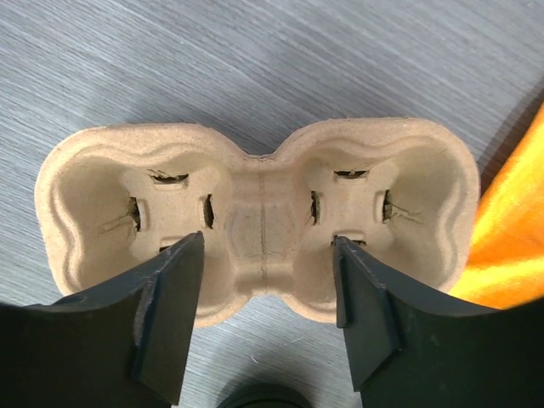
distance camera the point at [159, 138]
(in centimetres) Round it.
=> 15 centimetres or so.
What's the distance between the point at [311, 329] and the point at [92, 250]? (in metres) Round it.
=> About 0.17 metres, straight-line.
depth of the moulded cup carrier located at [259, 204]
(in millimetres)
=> Its depth is about 158 millimetres.
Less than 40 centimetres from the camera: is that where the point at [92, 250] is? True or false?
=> true
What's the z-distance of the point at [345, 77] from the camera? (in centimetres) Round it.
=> I'd say 21 centimetres.
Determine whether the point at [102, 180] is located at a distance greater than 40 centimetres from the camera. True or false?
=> false
